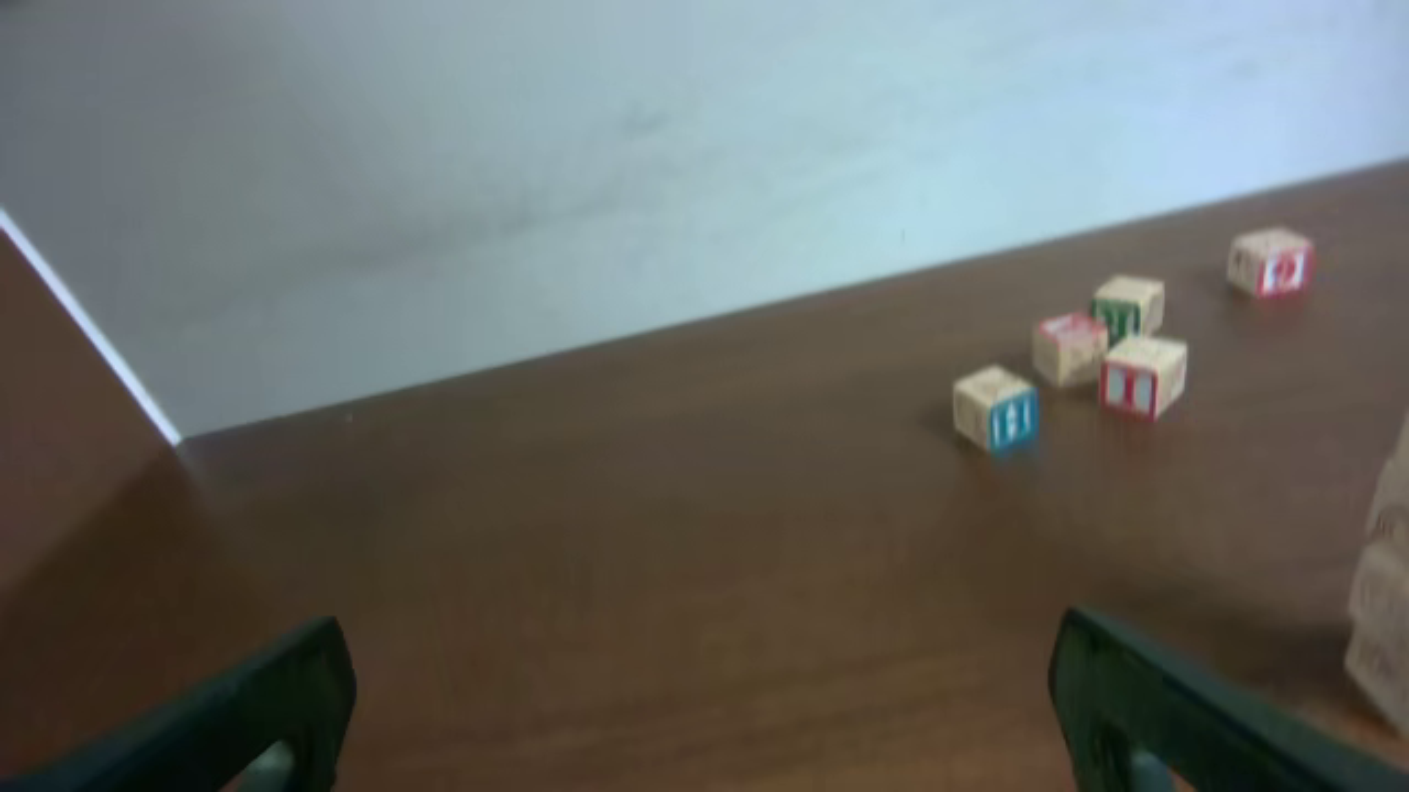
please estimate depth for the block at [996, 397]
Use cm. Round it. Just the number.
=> 38
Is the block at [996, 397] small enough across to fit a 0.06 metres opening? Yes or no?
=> yes
